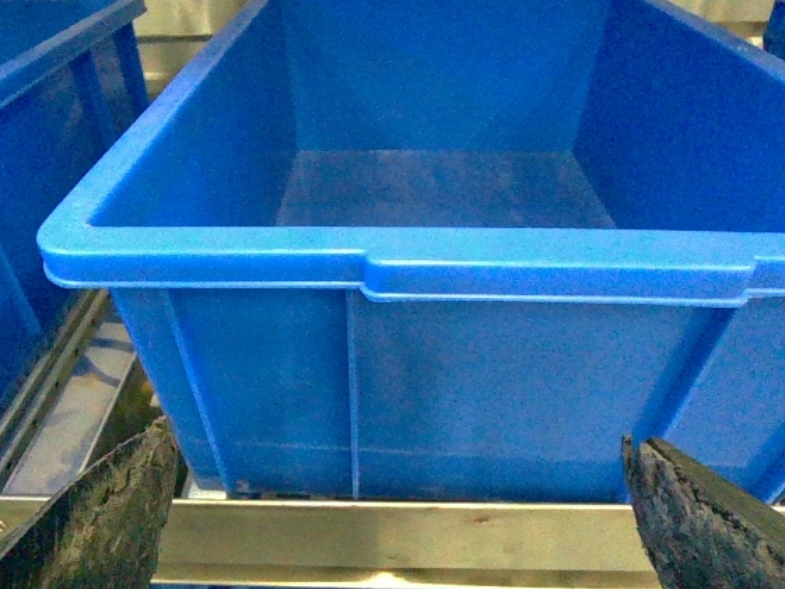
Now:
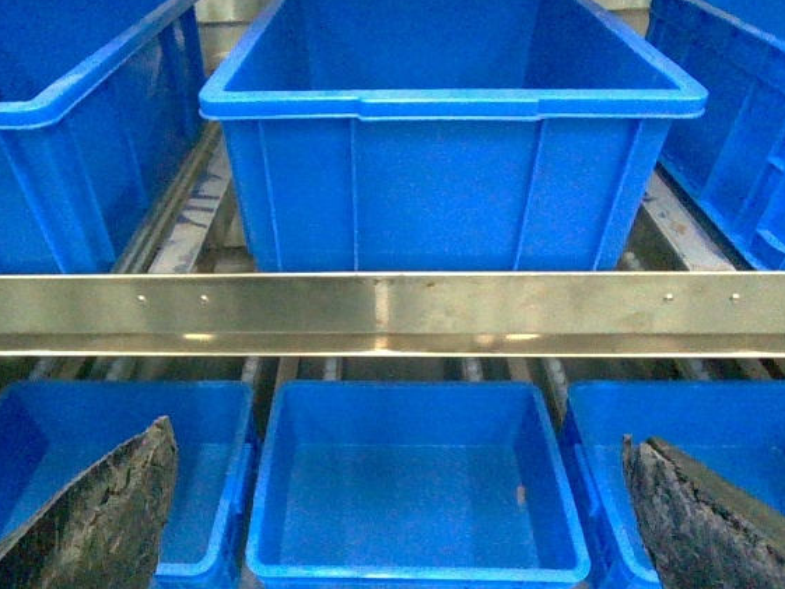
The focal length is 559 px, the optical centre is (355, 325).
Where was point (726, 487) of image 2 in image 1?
on the gripper
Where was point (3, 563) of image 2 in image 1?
on the gripper
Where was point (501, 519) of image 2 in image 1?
hidden
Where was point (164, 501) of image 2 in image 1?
on the gripper
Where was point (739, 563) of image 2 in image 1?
on the gripper
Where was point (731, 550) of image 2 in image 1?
on the gripper
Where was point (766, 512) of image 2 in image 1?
on the gripper
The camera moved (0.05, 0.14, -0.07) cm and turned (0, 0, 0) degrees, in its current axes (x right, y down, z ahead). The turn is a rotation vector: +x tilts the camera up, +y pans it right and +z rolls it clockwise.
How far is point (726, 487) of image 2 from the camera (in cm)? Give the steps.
Match in image 1: it moves with the camera, so can't triangulate
Estimated depth: about 8.1 cm
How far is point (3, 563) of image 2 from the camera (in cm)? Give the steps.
Match in image 1: it moves with the camera, so can't triangulate
Estimated depth: about 6.7 cm
